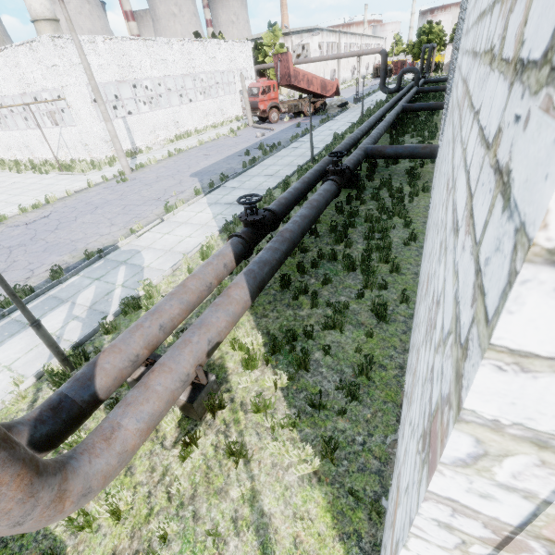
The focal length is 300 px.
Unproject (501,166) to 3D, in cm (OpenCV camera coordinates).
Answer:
(65, -32, 85)

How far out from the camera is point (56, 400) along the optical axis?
3.92 m

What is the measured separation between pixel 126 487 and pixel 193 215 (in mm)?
9762

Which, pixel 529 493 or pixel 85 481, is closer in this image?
pixel 529 493

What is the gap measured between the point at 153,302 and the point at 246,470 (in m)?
4.60

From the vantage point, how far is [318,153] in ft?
59.3

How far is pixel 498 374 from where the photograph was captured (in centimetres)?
71

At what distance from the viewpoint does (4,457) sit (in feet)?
7.89

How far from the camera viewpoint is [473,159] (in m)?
1.46

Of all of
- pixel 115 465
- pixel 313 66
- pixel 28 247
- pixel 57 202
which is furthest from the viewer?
pixel 313 66

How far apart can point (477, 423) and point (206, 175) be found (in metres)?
18.0

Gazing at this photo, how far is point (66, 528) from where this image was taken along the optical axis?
3850 millimetres

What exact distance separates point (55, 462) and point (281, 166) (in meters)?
16.4

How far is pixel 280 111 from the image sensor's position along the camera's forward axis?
30.2 m

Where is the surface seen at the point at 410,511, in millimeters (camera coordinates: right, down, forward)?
(671, 1183, 1505)

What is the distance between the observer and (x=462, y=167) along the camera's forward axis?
1.85m

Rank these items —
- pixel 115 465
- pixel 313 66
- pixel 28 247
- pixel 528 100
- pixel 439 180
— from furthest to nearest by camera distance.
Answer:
pixel 313 66
pixel 28 247
pixel 439 180
pixel 115 465
pixel 528 100

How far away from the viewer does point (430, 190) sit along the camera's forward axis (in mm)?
11273

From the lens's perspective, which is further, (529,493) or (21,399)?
(21,399)

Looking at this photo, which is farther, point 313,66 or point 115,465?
point 313,66

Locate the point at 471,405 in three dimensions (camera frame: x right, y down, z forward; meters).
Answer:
(0.52, 0.35, 0.80)

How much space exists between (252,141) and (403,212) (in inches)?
698

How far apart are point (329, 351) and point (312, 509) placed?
241cm
